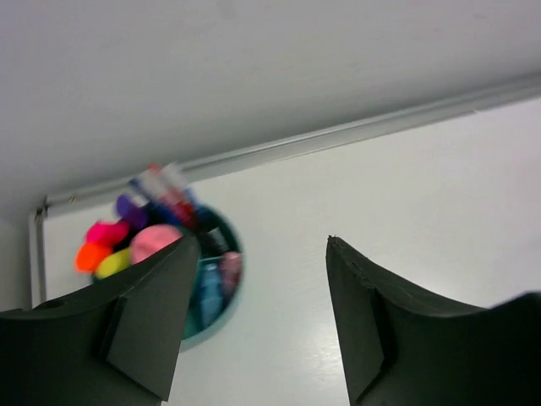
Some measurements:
camera-to-stationery located at x=152, y=241 distance: 27.2 cm
front-most of the teal cup located at x=210, y=328, the surface at x=280, y=30: the teal cup located at x=210, y=328
the surface at x=202, y=323 vs the surface at x=392, y=280 depth delta: 23.5 cm
depth to the surface at x=364, y=133: 56.8 cm
real distance the teal cup located at x=210, y=328 to the surface at x=280, y=30: 34.9 cm
the surface at x=286, y=66 distance to camera: 45.4 cm
lens-to-surface at x=315, y=359 distance: 38.3 cm
